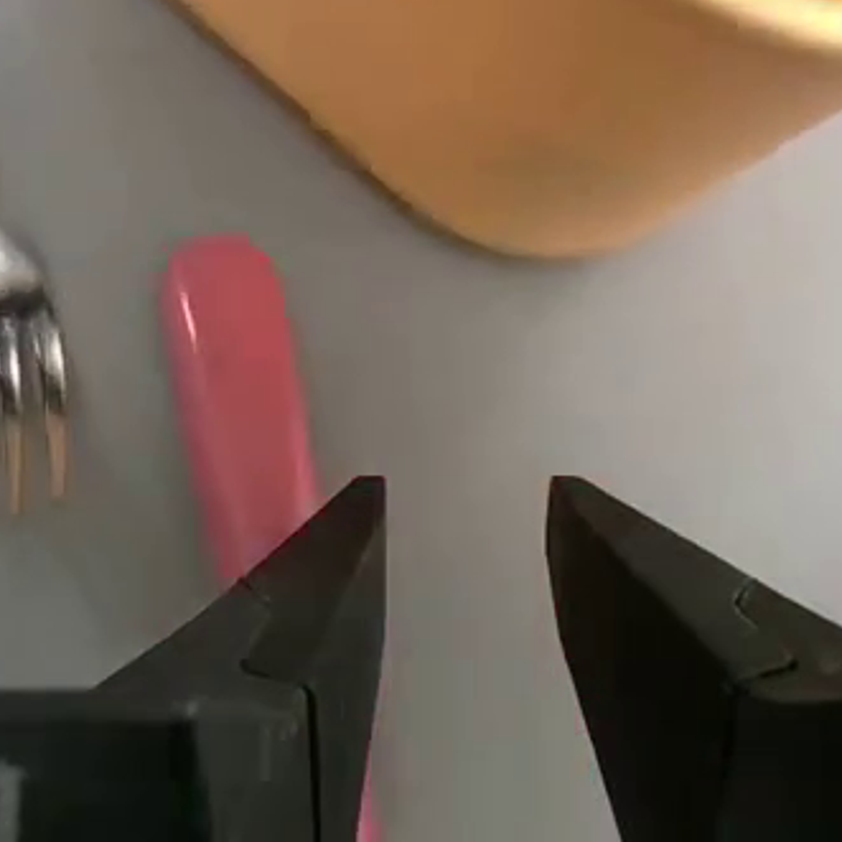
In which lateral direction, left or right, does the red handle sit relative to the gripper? left
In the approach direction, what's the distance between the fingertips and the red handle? I'd say 2.2 cm.
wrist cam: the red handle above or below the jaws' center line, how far 1.0 cm up.
